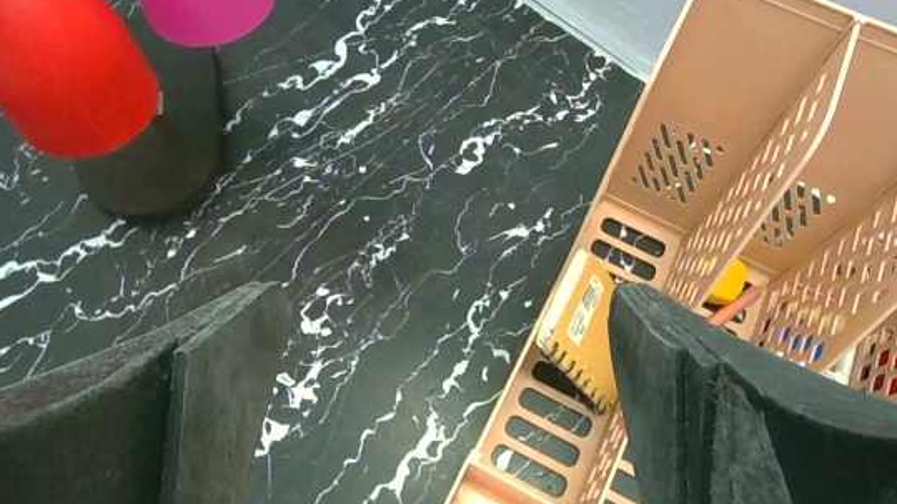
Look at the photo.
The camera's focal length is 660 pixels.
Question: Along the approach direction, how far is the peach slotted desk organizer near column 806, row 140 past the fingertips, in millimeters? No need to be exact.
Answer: Close to 146 mm.

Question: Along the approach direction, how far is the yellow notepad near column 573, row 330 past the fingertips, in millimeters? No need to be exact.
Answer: Close to 145 mm.

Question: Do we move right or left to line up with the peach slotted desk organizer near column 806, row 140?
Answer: Right, as far as I can tell.

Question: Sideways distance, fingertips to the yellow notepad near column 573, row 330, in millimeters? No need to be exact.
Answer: Looks like 77 mm to the right.

